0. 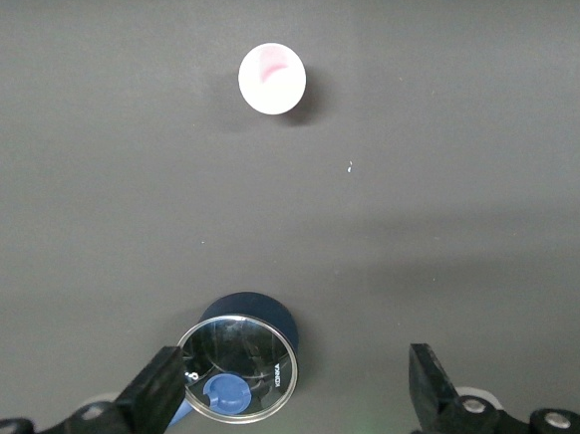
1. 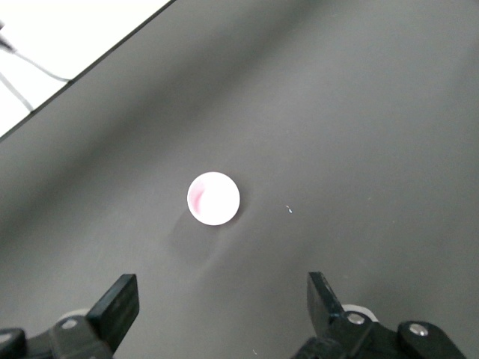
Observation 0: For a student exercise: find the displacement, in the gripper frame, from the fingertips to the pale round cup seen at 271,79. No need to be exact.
For the jaws to reach the pale round cup seen at 271,79, they need to travel 5 cm left, 21 cm up and 32 cm forward.
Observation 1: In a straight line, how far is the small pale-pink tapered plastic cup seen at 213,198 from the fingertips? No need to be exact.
Distance from the fingertips to the small pale-pink tapered plastic cup seen at 213,198: 29 cm.
